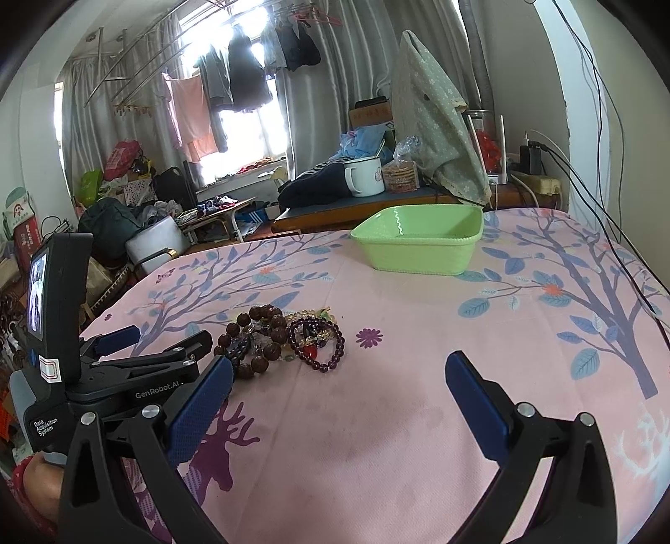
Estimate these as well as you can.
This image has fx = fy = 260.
From the camera's point of view, is the spot at (x=406, y=407) or the spot at (x=241, y=114) farther away?
A. the spot at (x=406, y=407)
B. the spot at (x=241, y=114)
B
Does the spot at (x=214, y=286) appear deeper in the image than the spot at (x=300, y=79)?
A. Yes
B. No
B
Which is the far one, the spot at (x=336, y=225) or the spot at (x=393, y=412)?
A. the spot at (x=393, y=412)
B. the spot at (x=336, y=225)
B
Work out how far the spot at (x=391, y=140) is from the camera's viewpoint.
A. 0.934 meters
B. 2.037 meters
C. 4.444 meters
D. 0.428 meters
A
The spot at (x=391, y=140) is how far from the spot at (x=300, y=79)?
A. 0.970 meters
B. 1.622 meters
A
how far is it the spot at (x=393, y=412) to the spot at (x=406, y=407)
A. 0.010 meters
B. 0.020 meters
A
